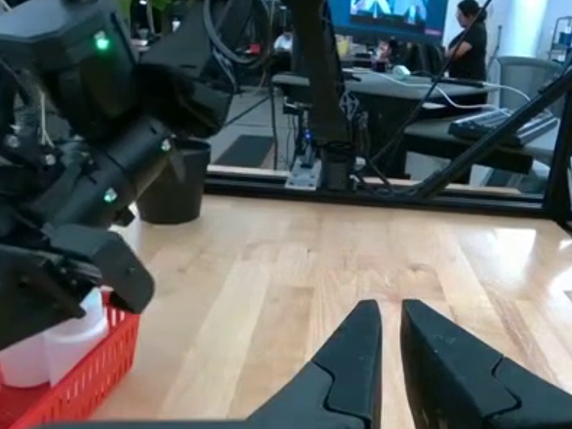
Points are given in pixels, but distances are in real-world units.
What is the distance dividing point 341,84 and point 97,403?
1.671ft

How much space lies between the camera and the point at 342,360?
7.3 cm

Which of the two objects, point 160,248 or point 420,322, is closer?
point 420,322

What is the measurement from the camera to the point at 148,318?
17.22 inches

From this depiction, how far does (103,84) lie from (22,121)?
0.167 feet

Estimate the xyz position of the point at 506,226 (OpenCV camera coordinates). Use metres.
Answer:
(0.334, 0.018, 0.676)

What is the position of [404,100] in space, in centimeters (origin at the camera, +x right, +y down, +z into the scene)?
(25.7, -24.5, 99.7)

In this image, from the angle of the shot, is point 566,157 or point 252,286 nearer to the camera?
point 252,286

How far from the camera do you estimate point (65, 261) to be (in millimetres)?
254

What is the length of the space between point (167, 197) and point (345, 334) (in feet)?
1.88

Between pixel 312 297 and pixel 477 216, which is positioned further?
pixel 477 216

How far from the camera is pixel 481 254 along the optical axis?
58.2cm

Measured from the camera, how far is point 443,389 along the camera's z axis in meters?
0.07

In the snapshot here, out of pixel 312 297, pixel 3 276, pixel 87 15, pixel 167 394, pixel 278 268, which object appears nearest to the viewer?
pixel 3 276

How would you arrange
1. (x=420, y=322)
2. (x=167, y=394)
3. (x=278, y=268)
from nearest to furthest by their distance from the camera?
(x=420, y=322) < (x=167, y=394) < (x=278, y=268)

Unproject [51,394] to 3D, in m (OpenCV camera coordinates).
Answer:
(-0.128, 0.100, 0.270)

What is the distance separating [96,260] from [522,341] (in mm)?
358

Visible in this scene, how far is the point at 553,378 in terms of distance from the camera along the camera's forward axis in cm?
35.0

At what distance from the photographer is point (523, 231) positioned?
25.92 inches

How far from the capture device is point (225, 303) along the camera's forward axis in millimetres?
460

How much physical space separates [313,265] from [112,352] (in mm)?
261

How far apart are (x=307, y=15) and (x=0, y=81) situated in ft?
1.28

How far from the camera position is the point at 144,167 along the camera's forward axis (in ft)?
1.11
